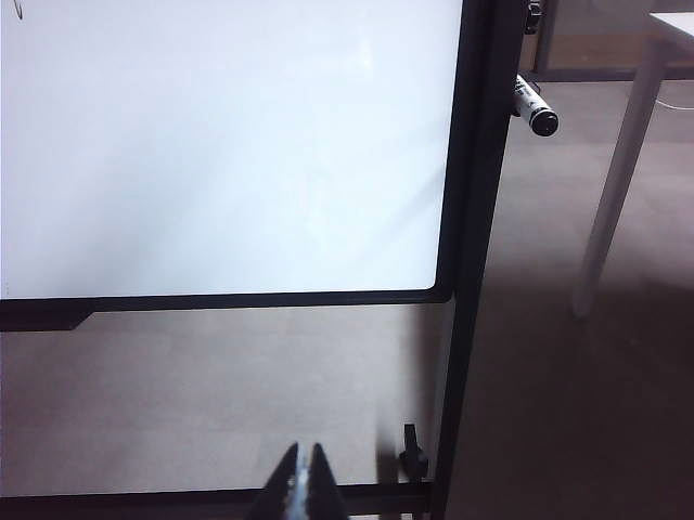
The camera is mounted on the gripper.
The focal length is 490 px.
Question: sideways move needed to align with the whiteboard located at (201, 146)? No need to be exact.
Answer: 0.11m left, approximately.

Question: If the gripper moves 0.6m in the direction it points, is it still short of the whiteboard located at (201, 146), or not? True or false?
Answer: False.

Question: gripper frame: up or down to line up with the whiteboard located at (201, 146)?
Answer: Shift down.

